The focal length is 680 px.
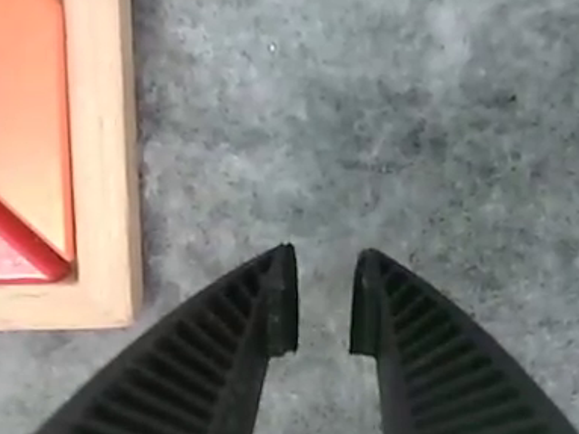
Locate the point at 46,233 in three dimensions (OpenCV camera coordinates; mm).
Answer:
(-46, 3, 134)

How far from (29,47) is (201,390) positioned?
7.1cm

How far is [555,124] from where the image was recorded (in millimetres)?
135

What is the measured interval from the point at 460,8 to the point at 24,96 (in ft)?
0.276

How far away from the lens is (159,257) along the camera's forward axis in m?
0.145

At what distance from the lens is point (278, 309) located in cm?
11.7

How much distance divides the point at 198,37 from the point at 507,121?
0.212 ft

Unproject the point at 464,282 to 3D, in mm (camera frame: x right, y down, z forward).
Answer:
(37, 14, 143)

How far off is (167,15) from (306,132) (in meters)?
0.036

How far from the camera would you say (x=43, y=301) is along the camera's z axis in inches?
5.44

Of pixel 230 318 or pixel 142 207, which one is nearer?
pixel 230 318

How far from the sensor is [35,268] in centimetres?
13.7

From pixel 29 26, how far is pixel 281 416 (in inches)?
3.64

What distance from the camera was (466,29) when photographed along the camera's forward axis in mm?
131

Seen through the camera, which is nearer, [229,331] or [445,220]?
[229,331]

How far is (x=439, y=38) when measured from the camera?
132mm

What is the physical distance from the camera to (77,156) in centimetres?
13.1

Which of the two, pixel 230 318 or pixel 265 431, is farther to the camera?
pixel 265 431

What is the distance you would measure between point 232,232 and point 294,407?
40 millimetres

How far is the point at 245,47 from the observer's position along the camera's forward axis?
0.135 metres

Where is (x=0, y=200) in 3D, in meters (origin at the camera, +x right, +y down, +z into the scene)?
(-0.054, -0.003, 0.134)
